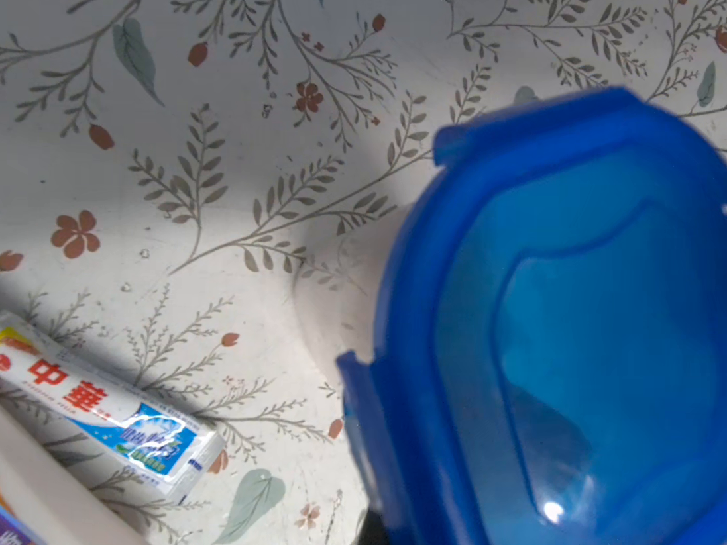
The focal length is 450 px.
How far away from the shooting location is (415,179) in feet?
0.718

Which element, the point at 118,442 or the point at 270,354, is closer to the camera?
the point at 118,442

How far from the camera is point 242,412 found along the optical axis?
19.6cm

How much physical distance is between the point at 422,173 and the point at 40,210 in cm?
16.0

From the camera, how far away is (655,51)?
26.6cm

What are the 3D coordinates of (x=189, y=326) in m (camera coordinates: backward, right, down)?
(-0.190, -0.072, 0.021)

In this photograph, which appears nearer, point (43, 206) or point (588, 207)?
point (588, 207)

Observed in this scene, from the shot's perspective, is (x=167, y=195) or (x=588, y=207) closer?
(x=588, y=207)

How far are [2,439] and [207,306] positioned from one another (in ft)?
0.249

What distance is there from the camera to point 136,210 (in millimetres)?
183

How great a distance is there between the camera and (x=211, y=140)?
0.627 feet

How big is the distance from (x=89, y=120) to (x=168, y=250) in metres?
0.055

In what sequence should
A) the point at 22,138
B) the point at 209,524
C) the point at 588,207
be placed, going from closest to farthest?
the point at 588,207, the point at 22,138, the point at 209,524

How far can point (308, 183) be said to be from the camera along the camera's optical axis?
20.4 centimetres

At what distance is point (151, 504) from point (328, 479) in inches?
2.86

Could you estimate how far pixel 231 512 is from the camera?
0.640 ft

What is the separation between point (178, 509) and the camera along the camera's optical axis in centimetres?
18.9

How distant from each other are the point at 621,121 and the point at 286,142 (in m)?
0.154

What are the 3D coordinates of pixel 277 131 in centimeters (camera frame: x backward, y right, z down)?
(-19.9, -3.8, -5.9)

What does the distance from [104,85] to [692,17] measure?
0.341m

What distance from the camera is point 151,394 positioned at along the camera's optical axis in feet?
0.610

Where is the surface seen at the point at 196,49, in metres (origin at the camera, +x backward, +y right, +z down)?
(-0.189, -0.069, -0.088)

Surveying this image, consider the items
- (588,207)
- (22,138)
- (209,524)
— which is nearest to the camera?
(588,207)
